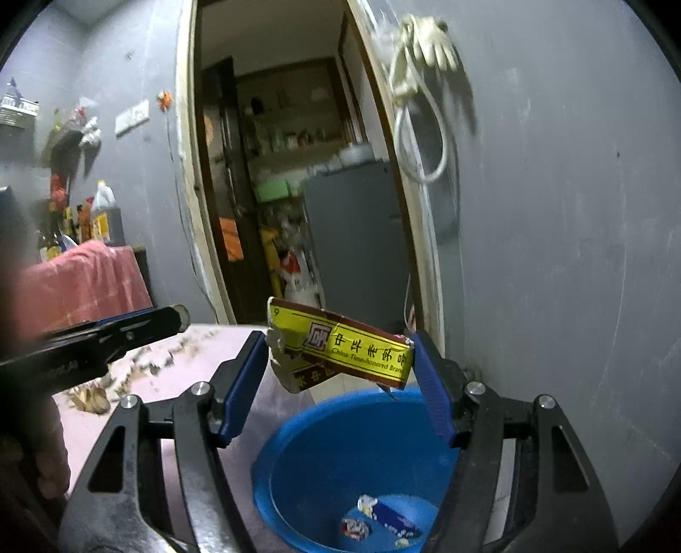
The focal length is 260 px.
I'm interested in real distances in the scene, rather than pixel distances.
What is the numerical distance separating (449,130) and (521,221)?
367 millimetres

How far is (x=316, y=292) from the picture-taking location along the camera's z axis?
1756 millimetres

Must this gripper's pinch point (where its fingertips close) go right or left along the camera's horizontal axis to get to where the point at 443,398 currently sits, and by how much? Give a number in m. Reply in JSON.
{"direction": "right", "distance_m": 0.034}

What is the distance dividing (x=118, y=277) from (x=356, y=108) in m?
1.827

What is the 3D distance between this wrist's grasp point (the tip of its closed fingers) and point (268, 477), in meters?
0.222

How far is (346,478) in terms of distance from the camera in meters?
0.341

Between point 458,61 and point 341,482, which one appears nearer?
point 341,482

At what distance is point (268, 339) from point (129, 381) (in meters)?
0.389

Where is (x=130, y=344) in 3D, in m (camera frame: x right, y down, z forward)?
(-0.107, 0.038, 0.101)

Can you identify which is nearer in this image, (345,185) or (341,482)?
(341,482)

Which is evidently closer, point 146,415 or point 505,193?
point 146,415

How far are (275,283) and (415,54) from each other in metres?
1.512

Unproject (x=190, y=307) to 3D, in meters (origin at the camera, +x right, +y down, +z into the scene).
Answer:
(-0.486, 0.125, 0.779)

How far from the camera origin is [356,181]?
1109mm

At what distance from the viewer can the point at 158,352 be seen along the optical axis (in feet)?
1.172

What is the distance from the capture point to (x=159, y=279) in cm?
74.7

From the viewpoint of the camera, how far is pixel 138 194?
68.6cm

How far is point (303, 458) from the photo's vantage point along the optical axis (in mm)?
290

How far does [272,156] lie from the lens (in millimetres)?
1891

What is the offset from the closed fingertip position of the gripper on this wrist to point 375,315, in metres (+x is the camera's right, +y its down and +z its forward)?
(0.190, 0.179, 1.107)

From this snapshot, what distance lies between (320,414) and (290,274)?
138.9 centimetres

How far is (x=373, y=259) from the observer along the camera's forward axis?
117.4 centimetres

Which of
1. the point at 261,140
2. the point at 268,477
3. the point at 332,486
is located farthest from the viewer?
the point at 261,140

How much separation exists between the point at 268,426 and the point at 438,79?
924mm

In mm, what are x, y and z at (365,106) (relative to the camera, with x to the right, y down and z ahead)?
(204, -1101, 1505)

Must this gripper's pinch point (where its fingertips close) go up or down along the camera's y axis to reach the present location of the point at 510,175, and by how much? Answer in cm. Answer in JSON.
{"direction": "up", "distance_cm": 25.2}

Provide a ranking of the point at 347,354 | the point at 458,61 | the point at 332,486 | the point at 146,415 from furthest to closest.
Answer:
the point at 458,61
the point at 332,486
the point at 347,354
the point at 146,415
